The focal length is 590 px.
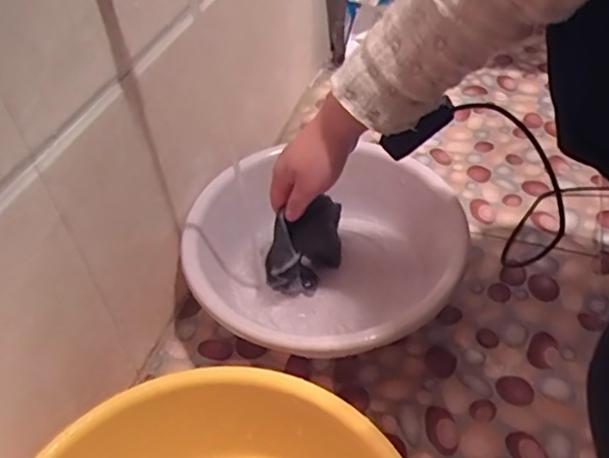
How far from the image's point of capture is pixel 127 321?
56.4 centimetres

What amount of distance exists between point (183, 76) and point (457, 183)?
15.96 inches

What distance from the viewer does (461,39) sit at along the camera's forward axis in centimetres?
43.3

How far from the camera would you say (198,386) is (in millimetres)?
473

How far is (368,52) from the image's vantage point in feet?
1.579

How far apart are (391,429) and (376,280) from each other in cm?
16.9

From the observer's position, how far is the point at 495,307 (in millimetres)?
649

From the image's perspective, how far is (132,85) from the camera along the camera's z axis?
19.28 inches

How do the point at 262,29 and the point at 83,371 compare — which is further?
the point at 262,29

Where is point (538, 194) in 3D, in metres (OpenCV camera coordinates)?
(0.305, -0.044, 0.766)

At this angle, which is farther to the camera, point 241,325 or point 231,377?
point 241,325

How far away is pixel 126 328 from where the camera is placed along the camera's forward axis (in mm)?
564

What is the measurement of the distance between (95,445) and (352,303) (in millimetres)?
292

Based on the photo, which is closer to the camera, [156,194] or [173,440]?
[173,440]

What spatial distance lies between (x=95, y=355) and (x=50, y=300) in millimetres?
93

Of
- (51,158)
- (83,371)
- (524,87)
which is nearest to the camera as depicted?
(51,158)

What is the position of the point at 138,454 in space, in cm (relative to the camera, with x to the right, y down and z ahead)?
(-13.5, 18.4, 47.7)

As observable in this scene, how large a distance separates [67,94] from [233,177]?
0.864 ft

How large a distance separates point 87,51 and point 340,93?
0.202m

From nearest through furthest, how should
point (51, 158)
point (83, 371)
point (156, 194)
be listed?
point (51, 158), point (83, 371), point (156, 194)

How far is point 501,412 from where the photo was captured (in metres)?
0.557

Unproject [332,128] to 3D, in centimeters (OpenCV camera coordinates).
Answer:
(2.6, -9.3, 54.2)

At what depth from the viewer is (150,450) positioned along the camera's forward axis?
483 mm
